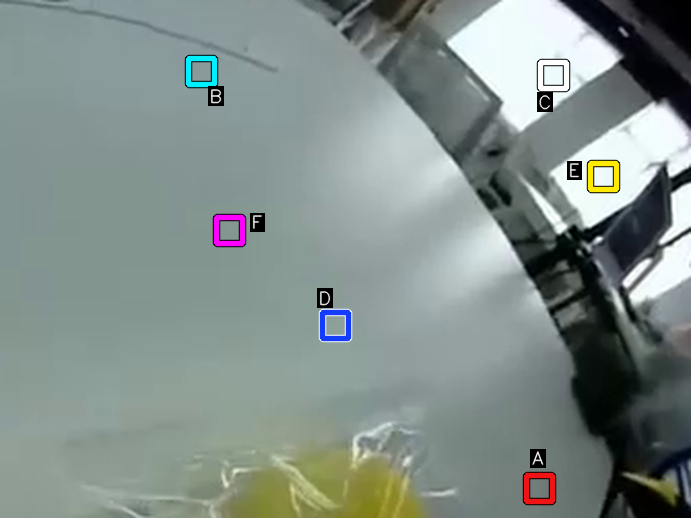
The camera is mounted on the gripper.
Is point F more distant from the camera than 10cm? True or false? true
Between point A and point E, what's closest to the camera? point A
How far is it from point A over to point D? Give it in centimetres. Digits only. 23.6
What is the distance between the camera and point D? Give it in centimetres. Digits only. 23.0
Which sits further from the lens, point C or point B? point C
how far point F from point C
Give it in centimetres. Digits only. 462.3
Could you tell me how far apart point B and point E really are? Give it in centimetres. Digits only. 415.8
